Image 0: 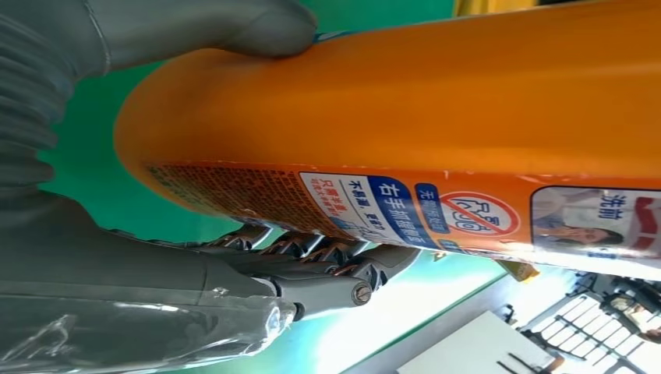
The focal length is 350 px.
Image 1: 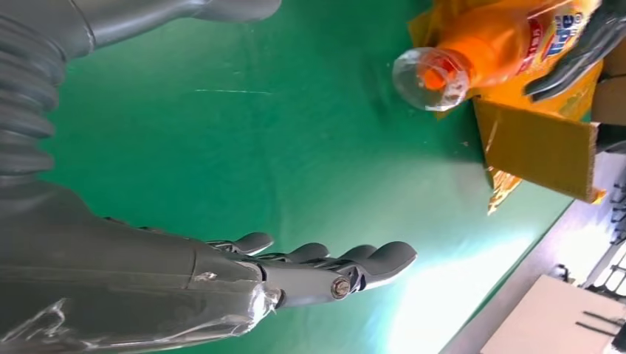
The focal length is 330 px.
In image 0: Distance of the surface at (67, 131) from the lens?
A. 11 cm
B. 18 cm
B
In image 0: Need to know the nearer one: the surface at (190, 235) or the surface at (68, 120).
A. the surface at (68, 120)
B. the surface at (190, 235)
A
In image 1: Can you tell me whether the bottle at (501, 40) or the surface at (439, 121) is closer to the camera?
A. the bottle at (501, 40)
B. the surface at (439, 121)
A
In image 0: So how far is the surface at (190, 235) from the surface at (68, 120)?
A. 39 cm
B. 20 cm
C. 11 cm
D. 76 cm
C
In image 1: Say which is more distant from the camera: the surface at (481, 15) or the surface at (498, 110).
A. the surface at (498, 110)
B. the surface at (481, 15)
A
